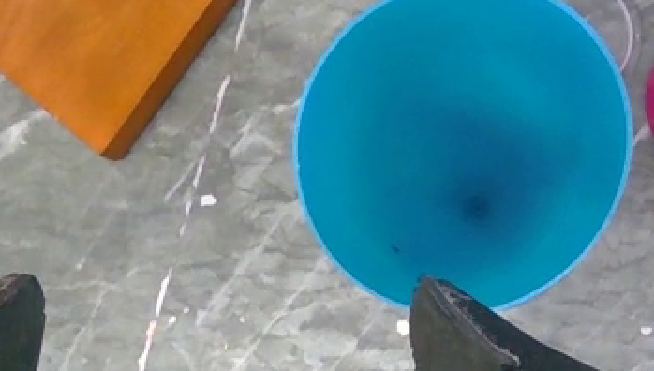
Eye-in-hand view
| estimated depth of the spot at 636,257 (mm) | 342 |
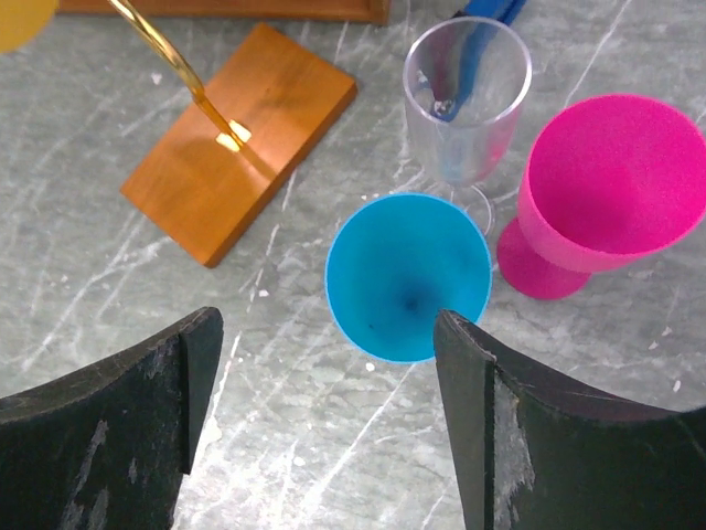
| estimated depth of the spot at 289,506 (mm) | 377 |
